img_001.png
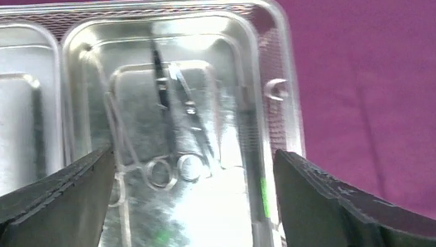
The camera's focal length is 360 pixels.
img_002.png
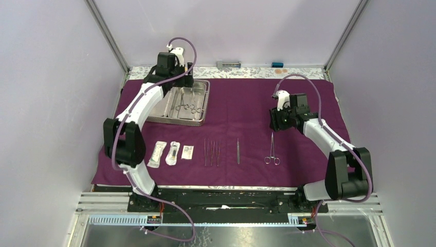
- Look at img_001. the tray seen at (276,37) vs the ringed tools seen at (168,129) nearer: the tray
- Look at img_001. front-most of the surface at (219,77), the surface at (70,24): the surface at (70,24)
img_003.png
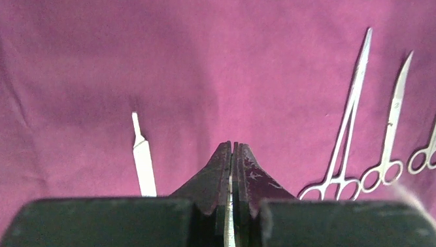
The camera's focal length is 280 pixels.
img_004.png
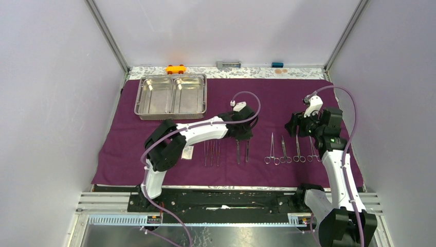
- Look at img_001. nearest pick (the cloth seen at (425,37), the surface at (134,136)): the surface at (134,136)
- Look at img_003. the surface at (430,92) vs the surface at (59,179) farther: the surface at (430,92)
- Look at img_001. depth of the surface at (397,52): 14.4 inches
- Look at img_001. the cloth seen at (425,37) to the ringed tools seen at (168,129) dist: 10.9 inches
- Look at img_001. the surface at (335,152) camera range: 13.8 inches
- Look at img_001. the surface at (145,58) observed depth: 12.6 inches
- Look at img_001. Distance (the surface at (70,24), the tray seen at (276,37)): 6.3 inches
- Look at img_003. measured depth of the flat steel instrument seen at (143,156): 7.0 inches
